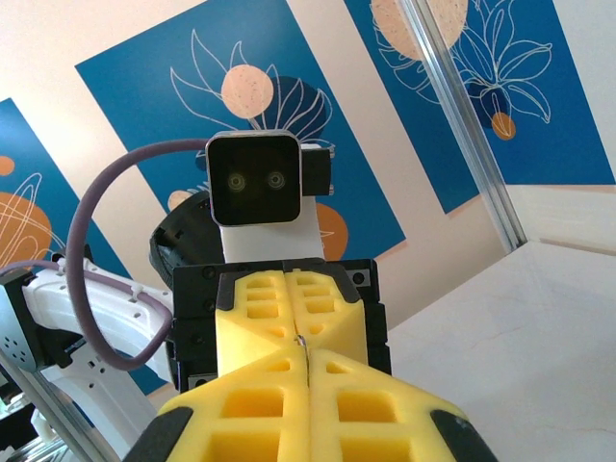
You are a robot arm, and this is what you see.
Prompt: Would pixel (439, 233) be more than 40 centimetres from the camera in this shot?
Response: yes

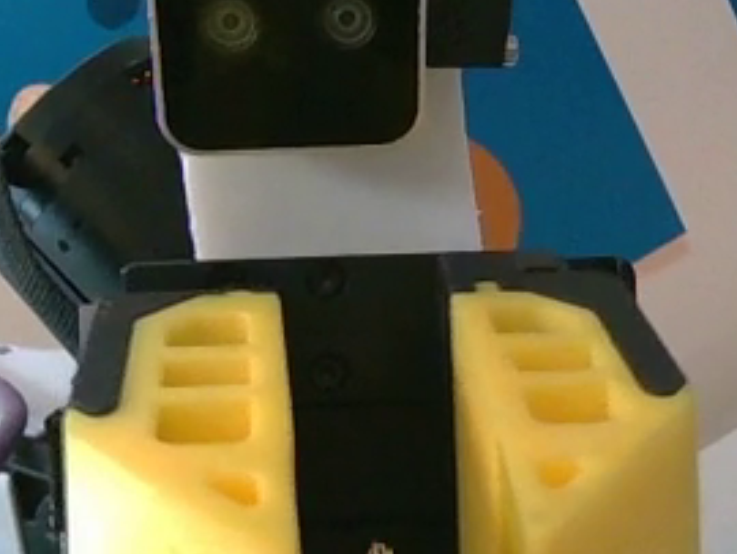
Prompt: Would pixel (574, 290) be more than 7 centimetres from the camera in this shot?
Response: yes

